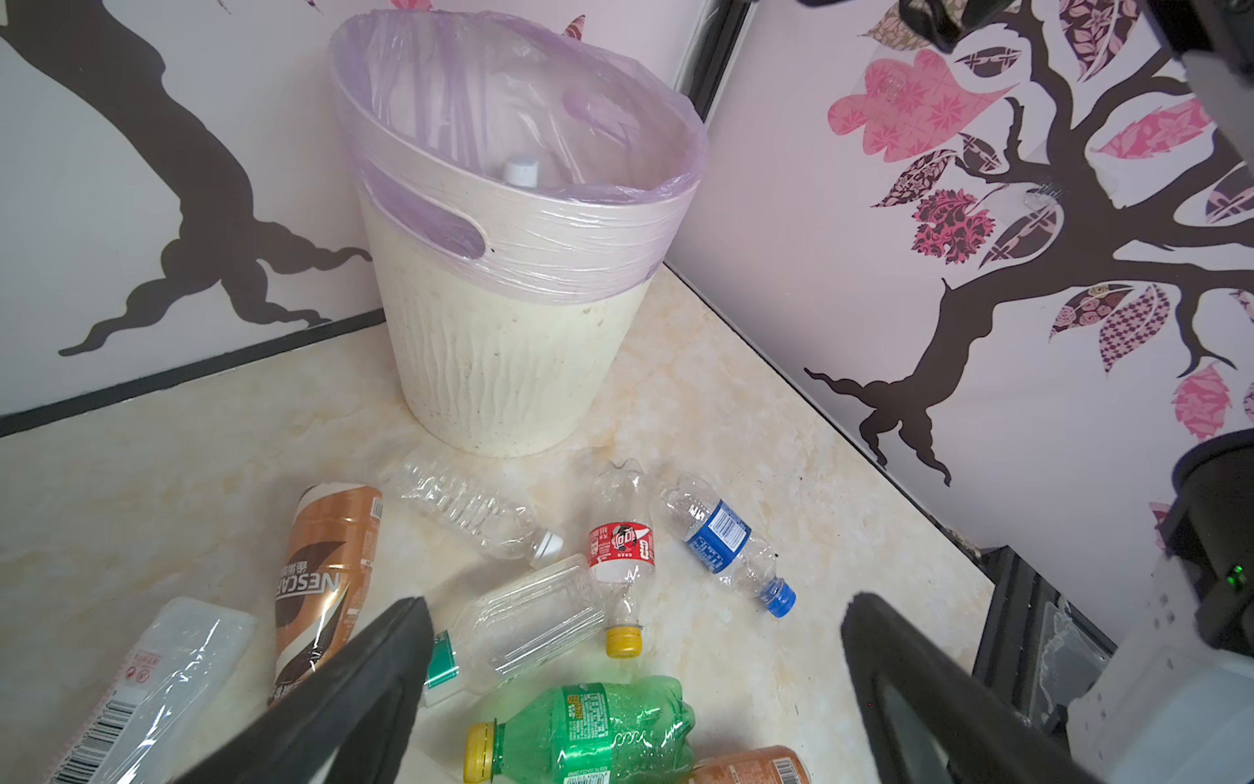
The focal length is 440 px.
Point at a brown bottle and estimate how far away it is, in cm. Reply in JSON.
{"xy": [768, 760], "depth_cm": 32.7}
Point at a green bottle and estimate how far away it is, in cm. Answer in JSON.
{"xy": [594, 733], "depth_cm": 29.9}
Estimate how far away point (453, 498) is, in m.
0.420
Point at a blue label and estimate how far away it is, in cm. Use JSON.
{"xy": [716, 543], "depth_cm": 42.9}
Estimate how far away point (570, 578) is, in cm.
36.6
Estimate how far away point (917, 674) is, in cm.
7.2
